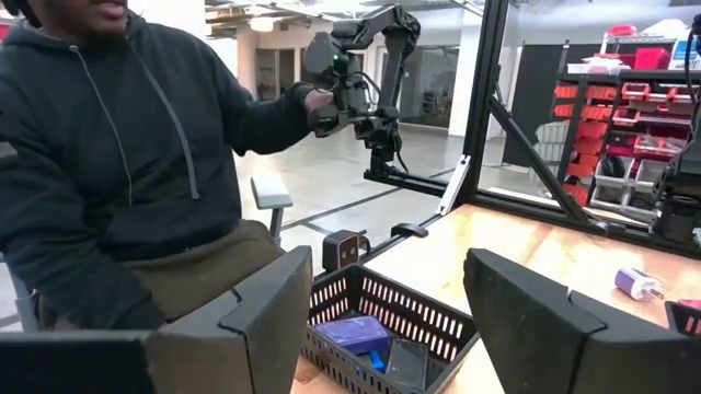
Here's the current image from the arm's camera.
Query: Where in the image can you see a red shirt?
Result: I don't see a red shirt.
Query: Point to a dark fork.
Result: The camera can't see the dark fork from here.
Query: the surface at x=612, y=137 or the surface at x=91, y=69 nearer to camera
Result: the surface at x=91, y=69
Query: Check whether the camera can see a dark hoodie.
Result: yes
Query: how far the surface at x=19, y=112 from the surface at x=129, y=244
Result: 18.7 cm
